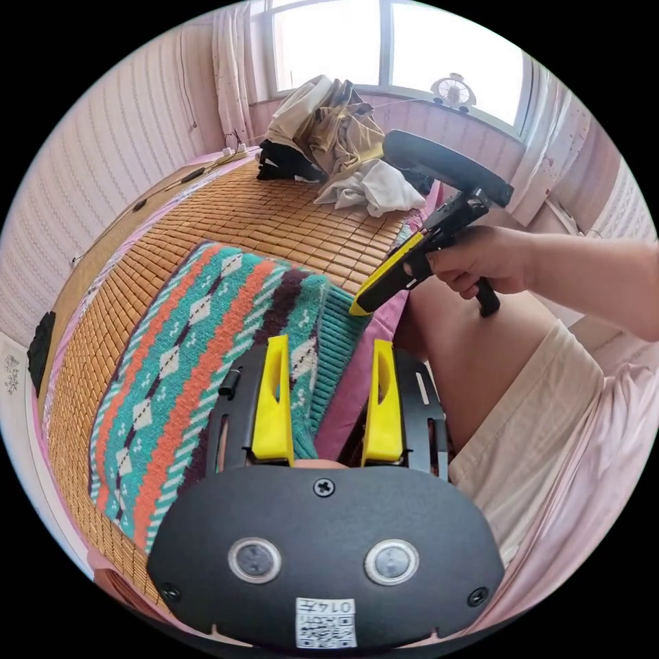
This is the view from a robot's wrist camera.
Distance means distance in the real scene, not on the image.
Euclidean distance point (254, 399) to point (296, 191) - 62.6 centimeters
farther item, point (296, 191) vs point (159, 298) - point (296, 191)
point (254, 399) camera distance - 7.7 centimeters
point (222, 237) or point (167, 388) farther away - point (222, 237)
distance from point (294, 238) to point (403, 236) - 24.3 centimeters
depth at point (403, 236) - 39.0 centimeters
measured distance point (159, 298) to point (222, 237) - 24.8 centimeters
